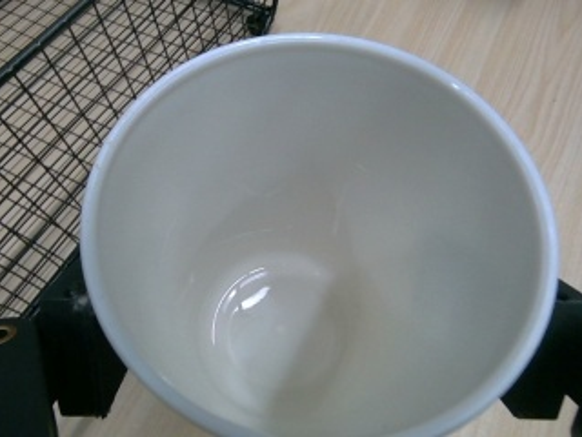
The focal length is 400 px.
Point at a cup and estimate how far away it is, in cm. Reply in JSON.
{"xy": [317, 237], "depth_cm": 11.4}
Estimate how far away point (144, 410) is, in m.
0.172
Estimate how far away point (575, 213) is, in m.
0.209
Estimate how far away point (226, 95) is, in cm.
6.9
